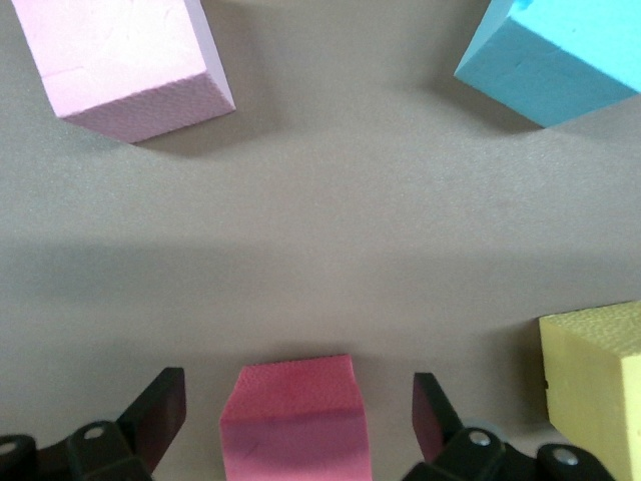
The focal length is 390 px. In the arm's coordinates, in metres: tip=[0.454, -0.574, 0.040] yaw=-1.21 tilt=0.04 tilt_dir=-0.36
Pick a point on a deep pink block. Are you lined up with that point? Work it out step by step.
Deep pink block: at (291, 415)
Spot straight below the gripper: (299, 391)
Offset right in the picture ≈ -0.003 m
Offset up in the picture ≈ -0.004 m
Picture right, in the arm's axes = (cos(yaw), sin(yaw)) = (cos(-1.21), sin(-1.21)) = (0.353, -0.936)
Picture up, in the arm's axes = (-sin(yaw), cos(yaw)) = (0.936, 0.353)
Move = offset right * picture right + offset up * picture up = -0.003 * (0.353, -0.936) + (-0.004) * (0.936, 0.353) = (-0.005, 0.001) m
Goal = tip + move = (0.454, -0.574) + (-0.005, 0.001) = (0.449, -0.573) m
Distance to move = sqrt((-0.005)^2 + 0.001^2) = 0.005 m
Lined up (within 0.02 m)? 0.005 < 0.02, so yes
